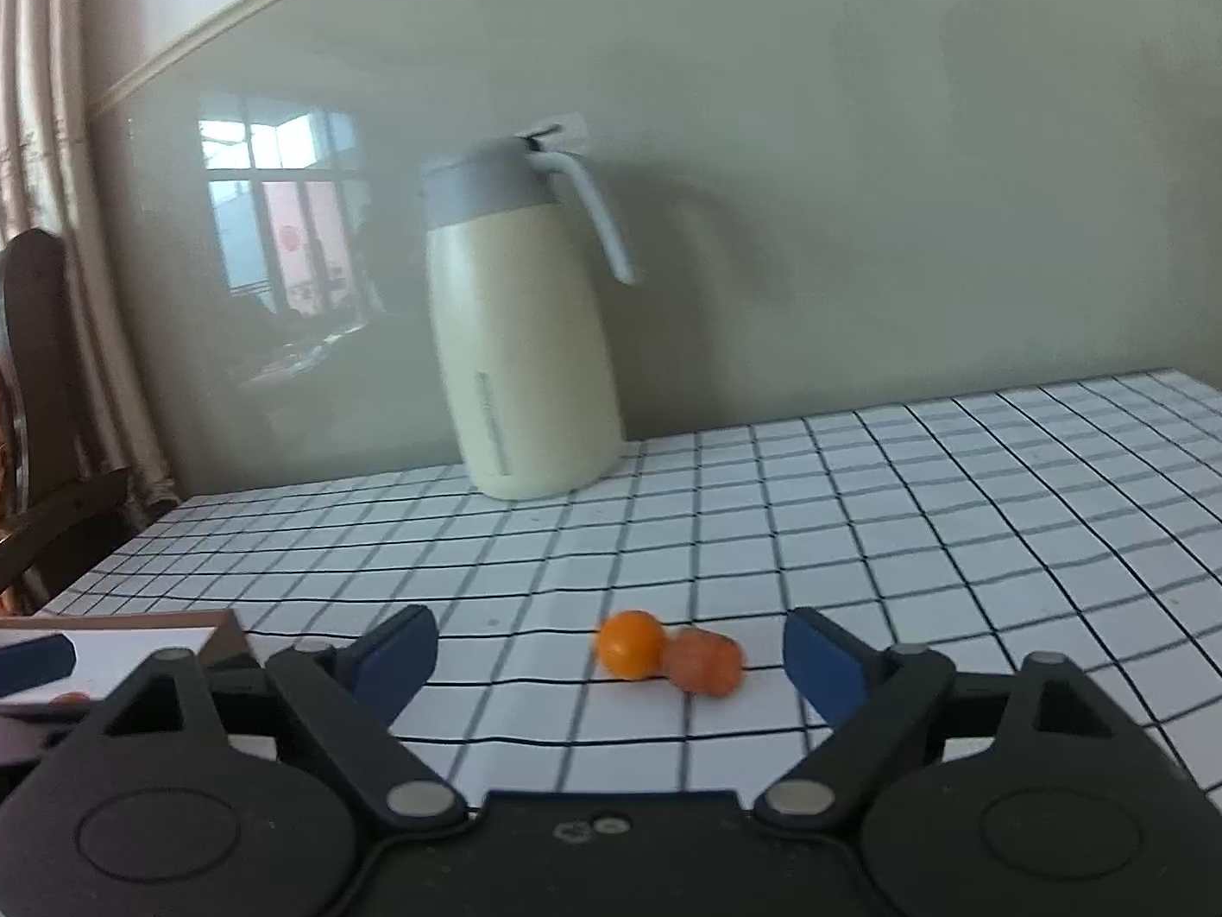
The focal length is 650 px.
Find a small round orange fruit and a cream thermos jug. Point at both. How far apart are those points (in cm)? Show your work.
Small round orange fruit: pixel (630, 638), depth ≈ 26.8 cm
Cream thermos jug: pixel (515, 314), depth ≈ 44.4 cm
Offset in the image plane ≈ 19.5 cm
Depth offset = 44.4 − 26.8 = 17.6 cm
Total distance = √(offset in the image plane² + depth offset²) = √(19.5² + 17.6²) = 26.3 cm
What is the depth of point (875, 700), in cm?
7.6
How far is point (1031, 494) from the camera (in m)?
0.343
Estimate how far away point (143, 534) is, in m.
0.576
